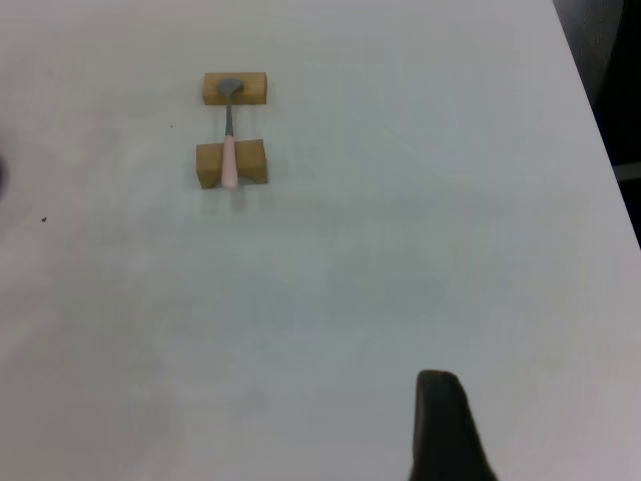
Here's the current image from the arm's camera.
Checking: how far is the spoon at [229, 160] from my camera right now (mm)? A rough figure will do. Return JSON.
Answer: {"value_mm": 523}
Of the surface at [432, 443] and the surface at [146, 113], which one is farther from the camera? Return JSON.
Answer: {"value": "surface at [146, 113]"}
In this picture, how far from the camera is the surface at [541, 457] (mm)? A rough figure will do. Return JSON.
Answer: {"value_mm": 449}
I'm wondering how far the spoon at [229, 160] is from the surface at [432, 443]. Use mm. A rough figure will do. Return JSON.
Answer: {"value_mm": 449}
